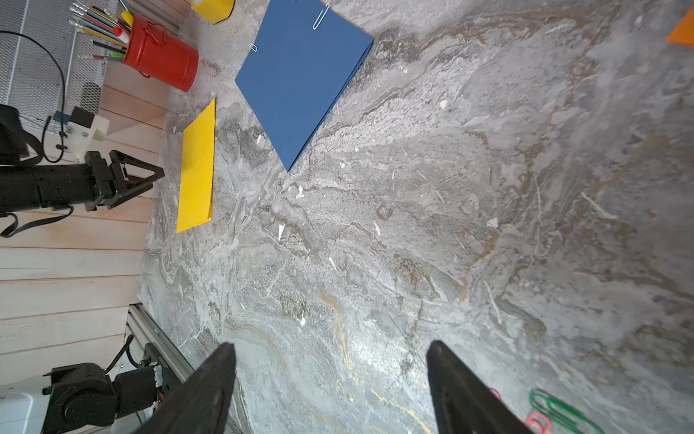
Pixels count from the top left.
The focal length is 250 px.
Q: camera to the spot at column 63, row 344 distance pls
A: 55.8 centimetres
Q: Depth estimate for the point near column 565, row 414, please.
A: 13.4 centimetres
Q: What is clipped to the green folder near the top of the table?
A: The folder is blue, not green, and it has pale paperclips on it.
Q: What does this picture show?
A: A marbled grey tabletop is scattered with small white scraps, with a blue folder, a yellow sheet, a red container of pens and pencils, and pink and green looped handles around it, while robot arms are visible on the left.
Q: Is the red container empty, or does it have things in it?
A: It has pens and pencils in it.
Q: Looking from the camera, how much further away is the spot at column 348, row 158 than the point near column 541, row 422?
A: 9.9 centimetres
